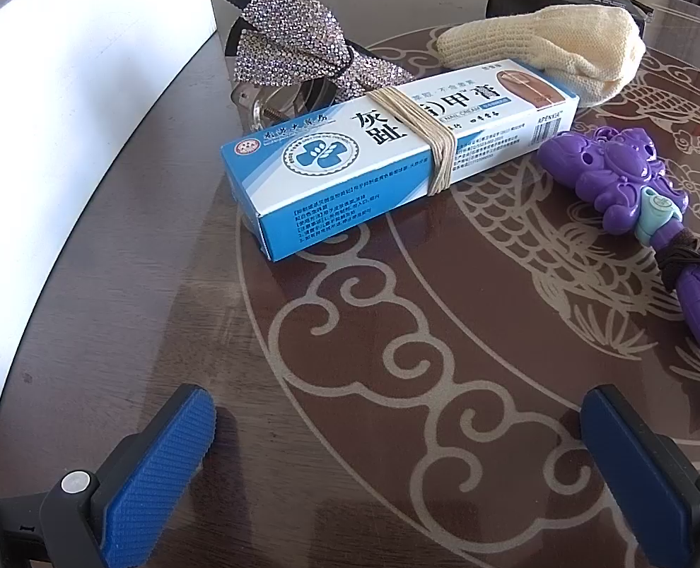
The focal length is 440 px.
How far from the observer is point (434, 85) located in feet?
0.473

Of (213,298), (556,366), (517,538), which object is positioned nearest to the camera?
(517,538)

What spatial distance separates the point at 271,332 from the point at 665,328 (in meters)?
0.119

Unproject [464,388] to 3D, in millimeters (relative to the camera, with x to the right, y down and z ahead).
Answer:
(29, 27, 106)

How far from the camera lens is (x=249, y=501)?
9.6 cm

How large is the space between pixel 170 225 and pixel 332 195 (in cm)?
7.0

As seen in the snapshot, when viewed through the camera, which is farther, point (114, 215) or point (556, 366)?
point (114, 215)

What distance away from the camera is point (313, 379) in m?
0.112

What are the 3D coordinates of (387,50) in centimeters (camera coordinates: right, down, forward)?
(1.8, -12.7, 21.2)

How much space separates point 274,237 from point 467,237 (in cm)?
5.9

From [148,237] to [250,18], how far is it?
0.085 metres

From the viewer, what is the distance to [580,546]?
0.079m

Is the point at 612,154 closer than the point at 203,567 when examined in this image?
No

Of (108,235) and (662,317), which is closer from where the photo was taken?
(662,317)

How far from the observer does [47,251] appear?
0.469 feet

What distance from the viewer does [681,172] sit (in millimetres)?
144

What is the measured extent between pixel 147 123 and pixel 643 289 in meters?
0.228

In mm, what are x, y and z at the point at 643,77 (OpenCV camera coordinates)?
(169, -121, 191)

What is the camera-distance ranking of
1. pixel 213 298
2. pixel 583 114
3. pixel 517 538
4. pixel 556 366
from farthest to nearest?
pixel 583 114
pixel 213 298
pixel 556 366
pixel 517 538

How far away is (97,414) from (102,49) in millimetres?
152

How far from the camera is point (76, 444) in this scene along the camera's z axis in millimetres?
107

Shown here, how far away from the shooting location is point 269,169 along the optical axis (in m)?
0.121

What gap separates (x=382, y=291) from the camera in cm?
12.5
